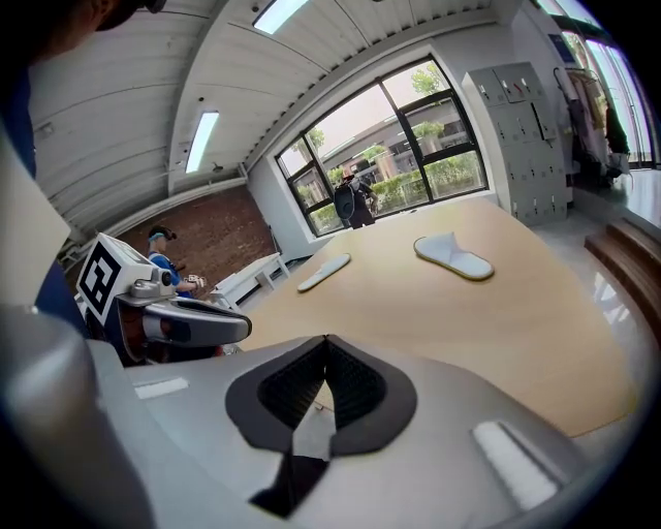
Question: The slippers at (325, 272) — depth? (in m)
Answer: 0.603 metres.

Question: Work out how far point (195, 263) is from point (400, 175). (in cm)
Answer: 391.2 centimetres.

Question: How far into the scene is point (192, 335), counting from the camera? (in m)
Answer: 0.090 metres.

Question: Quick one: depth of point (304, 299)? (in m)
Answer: 0.502 metres.

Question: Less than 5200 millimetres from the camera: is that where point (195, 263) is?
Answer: Yes.

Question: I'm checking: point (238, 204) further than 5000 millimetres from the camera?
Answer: No.

